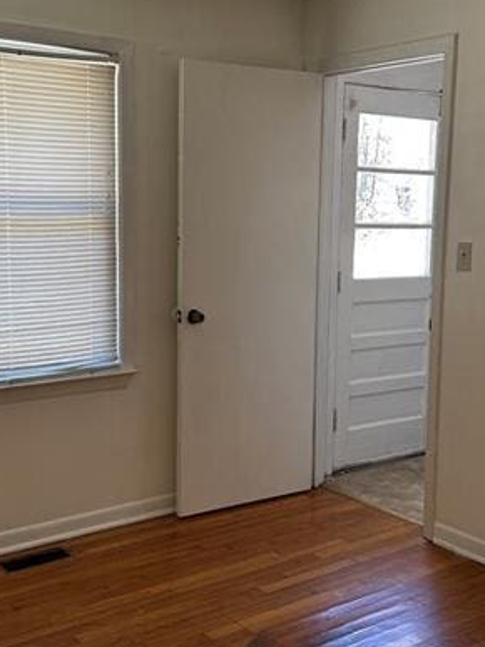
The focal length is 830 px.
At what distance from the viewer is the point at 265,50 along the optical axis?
13.2ft

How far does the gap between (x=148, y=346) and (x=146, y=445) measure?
460 mm

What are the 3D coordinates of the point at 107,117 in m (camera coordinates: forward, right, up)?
(3.56, -0.58, 0.89)

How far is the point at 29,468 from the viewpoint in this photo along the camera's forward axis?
352 centimetres

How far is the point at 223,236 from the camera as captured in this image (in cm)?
382

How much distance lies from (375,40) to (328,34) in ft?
1.11

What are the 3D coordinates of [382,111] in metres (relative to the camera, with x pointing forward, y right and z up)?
(4.46, 0.76, 1.15)

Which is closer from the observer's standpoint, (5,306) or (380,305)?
(5,306)

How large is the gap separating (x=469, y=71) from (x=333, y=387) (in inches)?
70.6

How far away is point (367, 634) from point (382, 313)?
2147 mm

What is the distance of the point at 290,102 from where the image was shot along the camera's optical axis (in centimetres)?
393

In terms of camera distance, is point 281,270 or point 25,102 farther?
point 281,270

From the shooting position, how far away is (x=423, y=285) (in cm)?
482

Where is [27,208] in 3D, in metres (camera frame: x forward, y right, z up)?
(3.38, -0.88, 0.47)

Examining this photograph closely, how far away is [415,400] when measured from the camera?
16.0ft

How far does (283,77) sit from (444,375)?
157 centimetres

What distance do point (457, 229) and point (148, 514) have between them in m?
1.90

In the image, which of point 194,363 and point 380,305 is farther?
point 380,305

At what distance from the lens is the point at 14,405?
11.3 ft

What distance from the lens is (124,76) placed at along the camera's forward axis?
11.7 ft

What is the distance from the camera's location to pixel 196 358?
3812 mm
